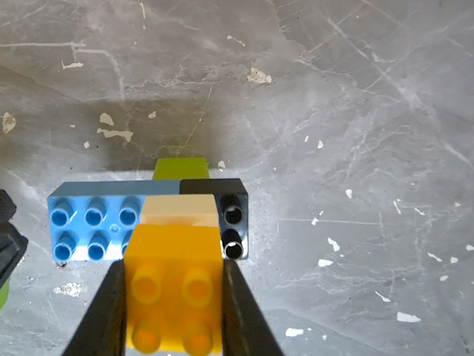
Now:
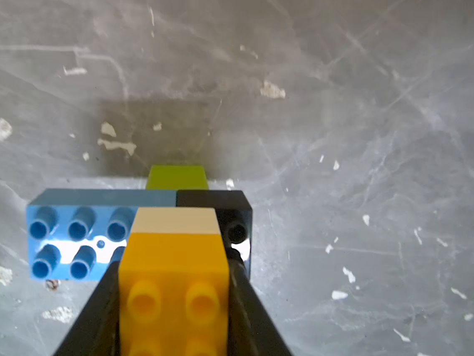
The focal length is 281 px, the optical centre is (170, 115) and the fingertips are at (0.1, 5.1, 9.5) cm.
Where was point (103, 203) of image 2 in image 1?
[114, 193]
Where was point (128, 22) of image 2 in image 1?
[121, 16]
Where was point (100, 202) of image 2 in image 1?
[111, 192]
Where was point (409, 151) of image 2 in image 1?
[389, 128]
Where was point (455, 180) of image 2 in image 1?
[431, 154]
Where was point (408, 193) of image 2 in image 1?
[387, 168]
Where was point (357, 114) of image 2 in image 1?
[339, 96]
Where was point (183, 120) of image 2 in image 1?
[176, 107]
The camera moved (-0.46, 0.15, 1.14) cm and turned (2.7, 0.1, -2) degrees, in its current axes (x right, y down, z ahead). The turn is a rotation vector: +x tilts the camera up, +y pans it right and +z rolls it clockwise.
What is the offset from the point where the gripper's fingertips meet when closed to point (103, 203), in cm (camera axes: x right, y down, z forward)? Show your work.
In image 1: (114, 193)
Lens distortion: small
With the camera's turn undone = (114, 193) rotated by (-2.7, -0.1, 2) degrees = (110, 205)
Shift in x = 110 - 103 = 7 px, too small to triangulate
Depth ≈ 12.5 cm
Right of the camera ≈ -3.0 cm
Down from the camera ≈ 3.7 cm
From the fingertips = (right, down, depth) - fingertips = (-3.0, 3.7, 12.5) - (0.1, 5.1, 9.5) = (-3.1, -1.4, 3.0) cm
Between the fingers? no
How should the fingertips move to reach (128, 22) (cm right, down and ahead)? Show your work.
In image 1: (121, 16)
Lens distortion: small
With the camera's turn undone = (121, 16) rotated by (-2.7, -0.1, 2) degrees = (124, 29)
Shift in y = 29 - 22 = 7 px, too small to triangulate
Depth ≈ 17.2 cm
Right of the camera ≈ -2.6 cm
Down from the camera ≈ -5.3 cm
From the fingertips = (right, down, depth) - fingertips = (-2.6, -5.3, 17.2) - (0.1, 5.1, 9.5) = (-2.7, -10.4, 7.7) cm
Between the fingers? no
